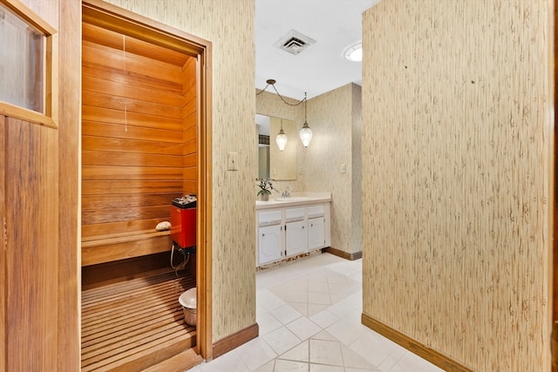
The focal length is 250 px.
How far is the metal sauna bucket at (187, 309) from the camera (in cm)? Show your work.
Endpoints: (190, 288), (190, 326)
Real size ≈ 27.4 cm
Size in pixels = 326 - 288 = 38 px
Distance from the camera = focal length × real size / size in pixels = 250 × 27.4 / 38 = 180.3 cm
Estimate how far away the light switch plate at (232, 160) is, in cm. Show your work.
Endpoints: (232, 152), (232, 171)
Real size ≈ 13.0 cm
Size in pixels = 171 - 152 = 19 px
Distance from the camera = focal length × real size / size in pixels = 250 × 13.0 / 19 = 171.1 cm
